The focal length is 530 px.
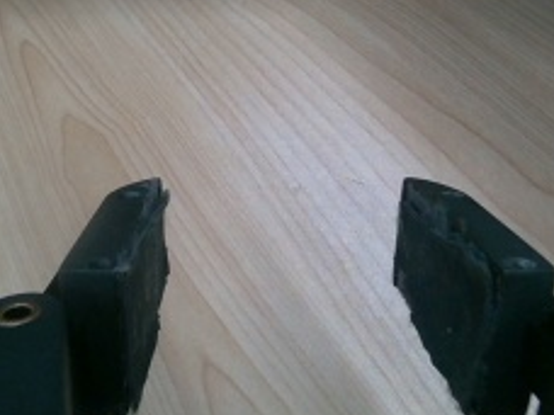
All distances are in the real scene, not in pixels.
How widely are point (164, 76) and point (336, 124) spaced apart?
0.264 feet

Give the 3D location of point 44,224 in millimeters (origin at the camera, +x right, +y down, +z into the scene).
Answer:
(-92, 7, 204)

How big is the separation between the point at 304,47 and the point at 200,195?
8.0 centimetres

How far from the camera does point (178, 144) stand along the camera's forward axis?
0.212 metres

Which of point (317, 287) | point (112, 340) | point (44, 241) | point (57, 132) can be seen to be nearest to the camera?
point (112, 340)

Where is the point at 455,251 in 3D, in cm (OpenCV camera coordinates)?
(2.8, 0.7, 8.6)

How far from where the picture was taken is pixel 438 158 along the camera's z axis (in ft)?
0.639

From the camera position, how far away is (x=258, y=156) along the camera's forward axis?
20.4 cm

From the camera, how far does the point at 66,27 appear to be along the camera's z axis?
0.824 feet

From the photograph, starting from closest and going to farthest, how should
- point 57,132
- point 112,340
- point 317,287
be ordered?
point 112,340 < point 317,287 < point 57,132

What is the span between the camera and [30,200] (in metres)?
0.210

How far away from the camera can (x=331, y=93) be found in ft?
0.699

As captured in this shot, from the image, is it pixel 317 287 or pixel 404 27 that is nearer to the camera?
pixel 317 287

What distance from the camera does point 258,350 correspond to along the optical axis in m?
0.172

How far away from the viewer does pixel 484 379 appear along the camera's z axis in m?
0.081

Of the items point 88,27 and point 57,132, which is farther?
point 88,27

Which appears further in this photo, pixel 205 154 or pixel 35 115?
pixel 35 115

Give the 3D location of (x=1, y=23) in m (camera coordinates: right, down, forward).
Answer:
(-0.143, -0.096, 0.260)

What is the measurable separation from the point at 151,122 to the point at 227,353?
4.01 inches

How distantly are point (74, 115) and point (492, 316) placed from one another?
0.199 metres

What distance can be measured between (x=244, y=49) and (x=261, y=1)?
29 mm

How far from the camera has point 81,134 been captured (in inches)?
8.69

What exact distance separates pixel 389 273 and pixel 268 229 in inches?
1.75
